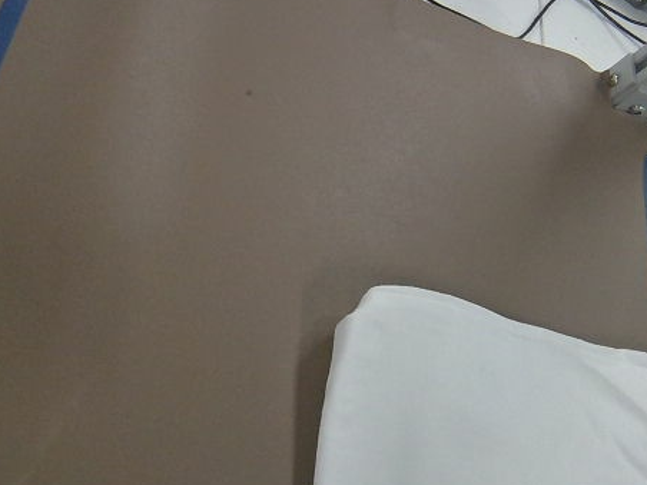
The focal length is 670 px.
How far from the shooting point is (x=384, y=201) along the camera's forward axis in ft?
1.177

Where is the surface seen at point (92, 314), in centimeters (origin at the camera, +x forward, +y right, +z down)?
(27.6, -9.6, 3.0)

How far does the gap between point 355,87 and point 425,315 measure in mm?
137

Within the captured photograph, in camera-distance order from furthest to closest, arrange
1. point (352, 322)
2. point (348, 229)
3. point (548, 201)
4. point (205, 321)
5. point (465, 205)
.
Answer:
point (548, 201)
point (465, 205)
point (348, 229)
point (352, 322)
point (205, 321)

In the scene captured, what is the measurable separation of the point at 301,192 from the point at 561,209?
6.76 inches

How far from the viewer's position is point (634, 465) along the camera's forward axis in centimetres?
35.6

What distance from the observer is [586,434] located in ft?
1.155

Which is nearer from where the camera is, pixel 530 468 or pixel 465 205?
pixel 530 468

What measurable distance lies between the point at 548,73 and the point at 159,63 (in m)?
0.265

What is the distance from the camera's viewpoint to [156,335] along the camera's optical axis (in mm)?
284

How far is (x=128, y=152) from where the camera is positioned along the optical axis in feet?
1.016

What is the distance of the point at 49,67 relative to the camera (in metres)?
0.310

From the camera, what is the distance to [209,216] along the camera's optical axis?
31.4 cm

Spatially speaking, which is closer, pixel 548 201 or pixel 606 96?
pixel 548 201

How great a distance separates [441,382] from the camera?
0.328m

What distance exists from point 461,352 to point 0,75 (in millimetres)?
257

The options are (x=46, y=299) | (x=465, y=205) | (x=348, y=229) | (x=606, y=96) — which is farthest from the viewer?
(x=606, y=96)

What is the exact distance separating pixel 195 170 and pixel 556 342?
0.214 metres

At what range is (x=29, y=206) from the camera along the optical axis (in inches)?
11.11

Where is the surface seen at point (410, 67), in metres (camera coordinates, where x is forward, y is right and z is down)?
(0.405, 0.053, -0.106)

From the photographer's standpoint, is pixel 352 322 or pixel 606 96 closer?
pixel 352 322

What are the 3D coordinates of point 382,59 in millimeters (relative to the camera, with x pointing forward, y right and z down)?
(398, 36, -110)

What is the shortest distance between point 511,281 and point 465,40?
0.166 meters
